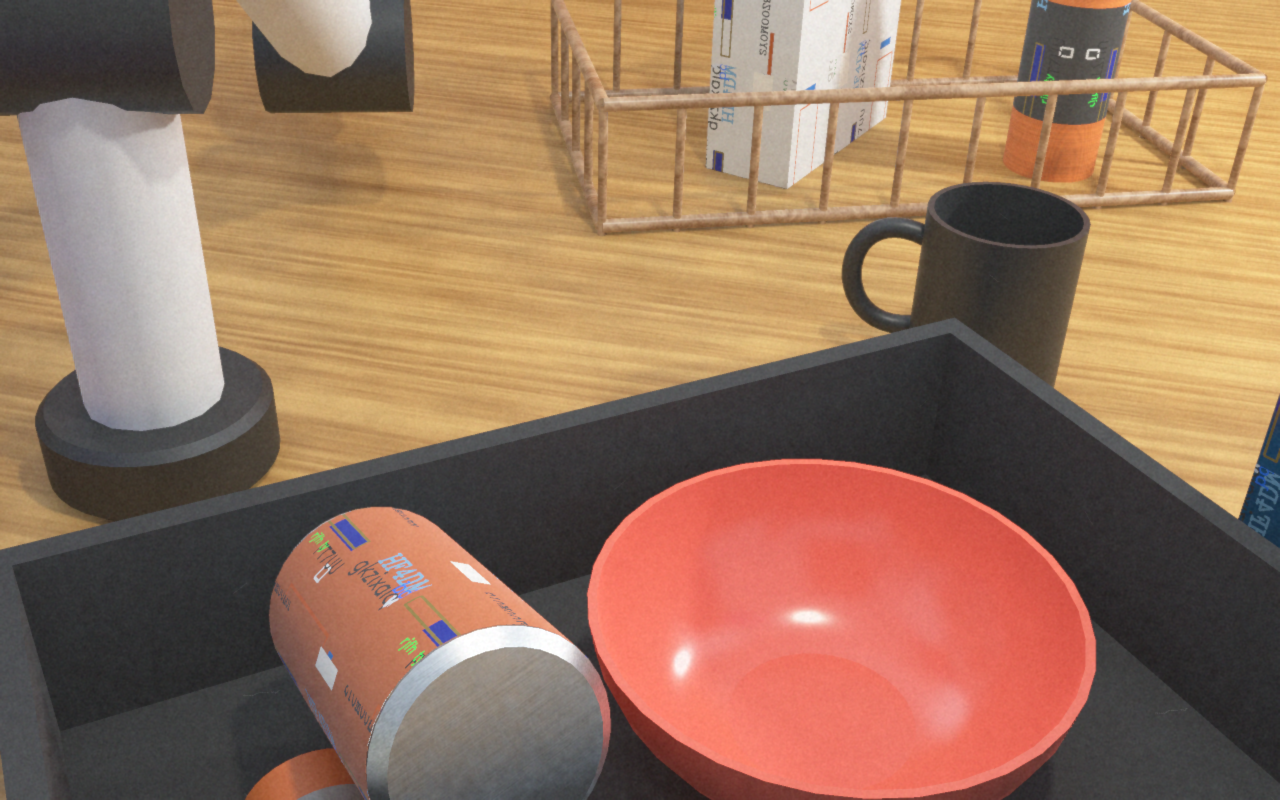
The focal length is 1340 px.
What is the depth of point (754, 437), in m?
0.532
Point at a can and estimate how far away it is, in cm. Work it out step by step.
Location: (433, 667)
Opposite edges: (351, 777), (511, 591)
Span in pixels = √((511 - 351)² + (777 - 591)²) = 245 px
True span ≈ 6.3 cm
Distance = focal length · true span / span in pixels = 1340 · 6.3 / 245 = 34.5 cm
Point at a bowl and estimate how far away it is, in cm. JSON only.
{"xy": [838, 636], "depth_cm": 49.4}
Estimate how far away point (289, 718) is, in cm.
46.0
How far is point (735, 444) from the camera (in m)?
0.530
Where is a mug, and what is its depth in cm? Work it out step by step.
Location: (985, 272)
Opposite edges: (864, 227), (1073, 296)
Span in pixels = √((1073 - 864)² + (296 - 227)²) = 220 px
True span ≈ 10.2 cm
Distance = focal length · true span / span in pixels = 1340 · 10.2 / 220 = 62.1 cm
